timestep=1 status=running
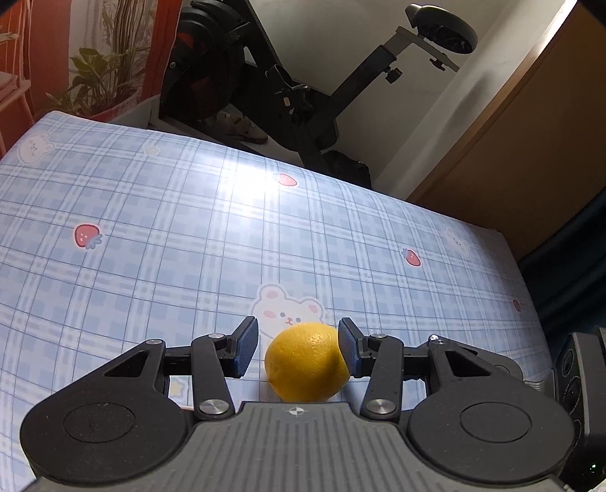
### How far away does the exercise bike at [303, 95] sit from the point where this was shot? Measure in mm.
around 637mm

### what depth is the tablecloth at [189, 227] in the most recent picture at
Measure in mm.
around 239mm

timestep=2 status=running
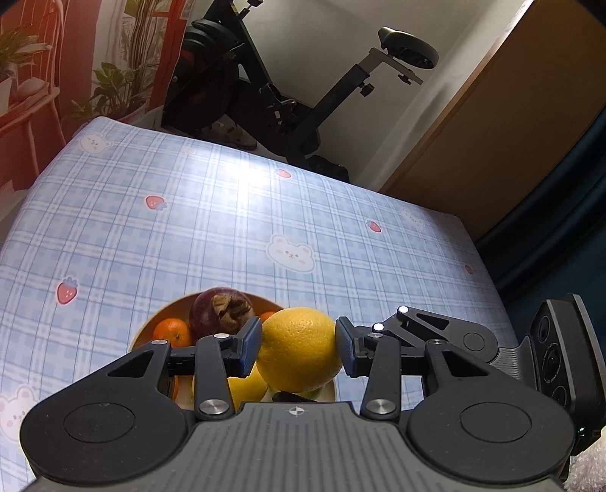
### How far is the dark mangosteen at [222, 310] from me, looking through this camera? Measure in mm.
around 217mm

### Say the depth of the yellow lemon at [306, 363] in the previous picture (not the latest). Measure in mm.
around 159mm

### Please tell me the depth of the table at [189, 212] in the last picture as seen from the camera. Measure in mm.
around 340mm

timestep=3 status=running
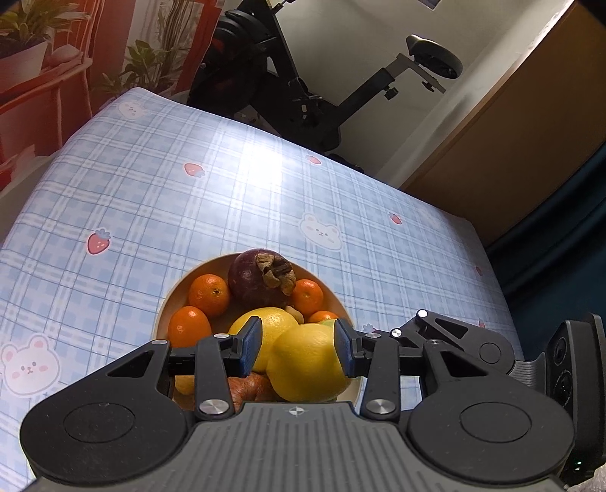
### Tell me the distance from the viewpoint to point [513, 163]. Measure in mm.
around 535mm

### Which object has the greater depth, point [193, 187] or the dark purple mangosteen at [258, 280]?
point [193, 187]

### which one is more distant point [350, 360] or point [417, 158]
point [417, 158]

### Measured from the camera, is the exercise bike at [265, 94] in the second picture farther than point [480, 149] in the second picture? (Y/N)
Y

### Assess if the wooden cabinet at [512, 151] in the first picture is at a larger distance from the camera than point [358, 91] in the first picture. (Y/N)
N

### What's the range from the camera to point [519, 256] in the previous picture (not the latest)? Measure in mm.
around 600mm

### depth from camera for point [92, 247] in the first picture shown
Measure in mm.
around 190mm

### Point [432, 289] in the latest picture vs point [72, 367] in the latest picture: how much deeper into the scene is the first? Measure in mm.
around 267mm

